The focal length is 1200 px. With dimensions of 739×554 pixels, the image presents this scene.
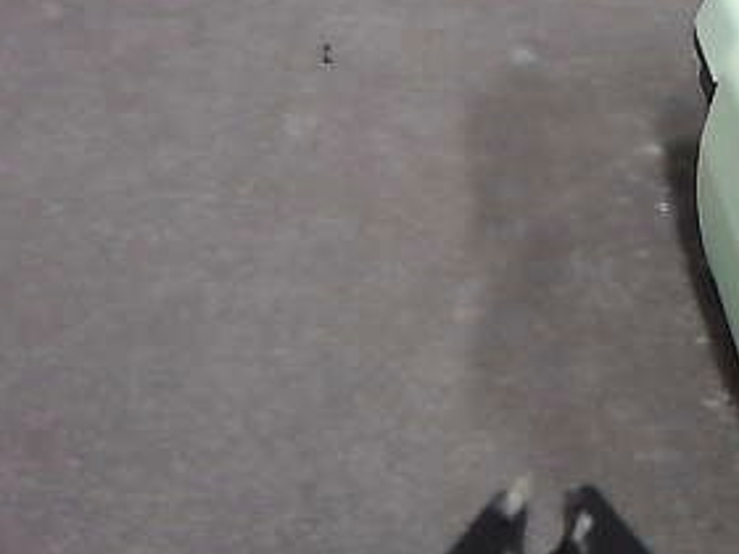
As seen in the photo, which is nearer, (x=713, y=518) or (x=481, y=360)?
(x=713, y=518)

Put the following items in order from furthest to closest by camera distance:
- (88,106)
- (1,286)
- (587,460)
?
(88,106), (1,286), (587,460)

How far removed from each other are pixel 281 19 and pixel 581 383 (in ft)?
0.756

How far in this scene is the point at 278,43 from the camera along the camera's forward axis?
46.3cm

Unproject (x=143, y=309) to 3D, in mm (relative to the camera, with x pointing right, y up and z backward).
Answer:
(-59, -9, -332)

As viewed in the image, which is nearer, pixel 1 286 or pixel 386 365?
pixel 386 365

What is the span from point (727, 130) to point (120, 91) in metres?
0.213

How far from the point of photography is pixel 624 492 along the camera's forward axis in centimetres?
28.3

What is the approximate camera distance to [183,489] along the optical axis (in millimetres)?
282

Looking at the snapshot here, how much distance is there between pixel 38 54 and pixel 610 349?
0.239m

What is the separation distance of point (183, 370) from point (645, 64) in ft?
0.796

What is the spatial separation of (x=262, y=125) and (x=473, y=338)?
0.126m

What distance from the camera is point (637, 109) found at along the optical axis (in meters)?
0.436

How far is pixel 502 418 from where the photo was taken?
0.992 feet

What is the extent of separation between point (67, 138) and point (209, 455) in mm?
151

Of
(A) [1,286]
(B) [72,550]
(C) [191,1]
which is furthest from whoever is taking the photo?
(C) [191,1]

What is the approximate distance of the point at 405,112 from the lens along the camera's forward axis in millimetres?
426

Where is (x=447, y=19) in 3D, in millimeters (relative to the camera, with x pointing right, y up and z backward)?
(32, 106, -490)

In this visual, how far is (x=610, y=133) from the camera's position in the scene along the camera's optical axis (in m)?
0.421

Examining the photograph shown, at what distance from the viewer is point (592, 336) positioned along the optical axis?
1.077 feet

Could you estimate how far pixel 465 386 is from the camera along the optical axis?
0.311 meters

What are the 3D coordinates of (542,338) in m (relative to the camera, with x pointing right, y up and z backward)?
(0.047, -0.017, -0.328)

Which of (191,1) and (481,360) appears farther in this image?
(191,1)
